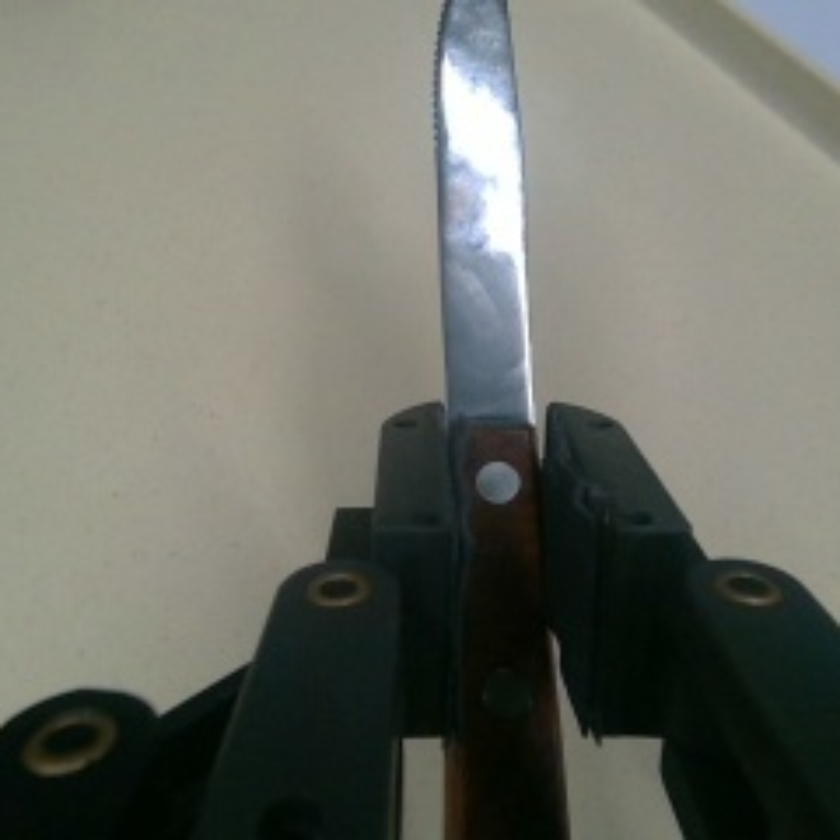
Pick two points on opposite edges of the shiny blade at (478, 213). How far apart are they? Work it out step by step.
True span: about 1.1 cm
Edge pixels: (441, 215), (521, 211)
Apparent span = sqrt((521 - 441)^2 + (215 - 211)^2) = 80 px
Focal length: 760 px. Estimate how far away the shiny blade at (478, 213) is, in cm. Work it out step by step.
Depth = focal length * true span / apparent span = 760 * 1.1 / 80 = 10.5 cm
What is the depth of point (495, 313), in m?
0.10
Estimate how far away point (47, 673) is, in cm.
13.3
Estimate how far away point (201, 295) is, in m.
0.17
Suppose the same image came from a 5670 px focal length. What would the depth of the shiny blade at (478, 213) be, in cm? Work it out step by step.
Depth = focal length * true span / apparent span = 5670 * 1.1 / 80 = 78.0 cm
